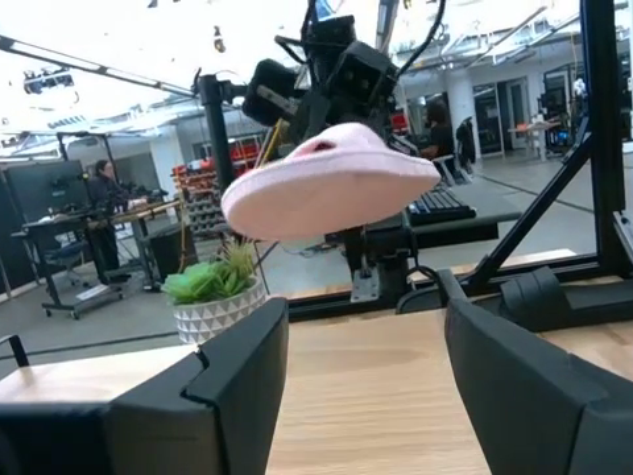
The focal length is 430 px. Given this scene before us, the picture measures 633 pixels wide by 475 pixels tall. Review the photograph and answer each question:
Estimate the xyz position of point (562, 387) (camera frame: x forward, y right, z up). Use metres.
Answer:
(0.062, 0.037, -0.022)

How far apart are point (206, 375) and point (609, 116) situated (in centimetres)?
78.5

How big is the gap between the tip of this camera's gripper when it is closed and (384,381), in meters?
0.182

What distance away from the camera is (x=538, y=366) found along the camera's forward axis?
69mm

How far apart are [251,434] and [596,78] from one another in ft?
2.528

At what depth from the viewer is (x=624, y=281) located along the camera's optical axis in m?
0.623

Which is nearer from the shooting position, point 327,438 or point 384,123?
point 327,438

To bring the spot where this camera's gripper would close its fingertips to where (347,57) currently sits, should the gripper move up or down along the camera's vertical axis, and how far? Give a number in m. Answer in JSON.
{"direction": "up", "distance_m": 0.192}

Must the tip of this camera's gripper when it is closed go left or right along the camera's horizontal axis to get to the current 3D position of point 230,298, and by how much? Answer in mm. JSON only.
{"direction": "left", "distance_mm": 135}

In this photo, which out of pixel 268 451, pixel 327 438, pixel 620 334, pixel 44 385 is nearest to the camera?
pixel 268 451

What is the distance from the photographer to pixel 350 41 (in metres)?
0.421

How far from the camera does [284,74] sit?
0.414 m

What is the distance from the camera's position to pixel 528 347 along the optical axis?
0.075 m

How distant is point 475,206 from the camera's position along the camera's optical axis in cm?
113.6

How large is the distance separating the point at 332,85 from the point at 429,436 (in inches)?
12.30

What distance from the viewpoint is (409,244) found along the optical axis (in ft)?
2.545

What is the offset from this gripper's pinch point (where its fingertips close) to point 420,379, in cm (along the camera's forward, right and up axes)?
(15.6, 5.2, -6.9)

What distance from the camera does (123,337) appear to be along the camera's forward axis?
117.52 inches

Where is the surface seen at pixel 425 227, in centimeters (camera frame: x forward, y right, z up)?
(107.8, 27.7, 2.5)

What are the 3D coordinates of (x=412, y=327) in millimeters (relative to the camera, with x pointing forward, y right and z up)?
(337, 76, -72)

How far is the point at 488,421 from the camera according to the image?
8.2 cm

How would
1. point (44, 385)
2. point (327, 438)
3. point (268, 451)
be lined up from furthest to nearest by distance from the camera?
point (44, 385), point (327, 438), point (268, 451)

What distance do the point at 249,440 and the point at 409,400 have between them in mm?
197

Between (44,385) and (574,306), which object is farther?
(574,306)

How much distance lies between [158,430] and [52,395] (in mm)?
393

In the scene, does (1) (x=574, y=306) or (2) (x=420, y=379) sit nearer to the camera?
(2) (x=420, y=379)

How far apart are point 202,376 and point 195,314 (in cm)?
56.1
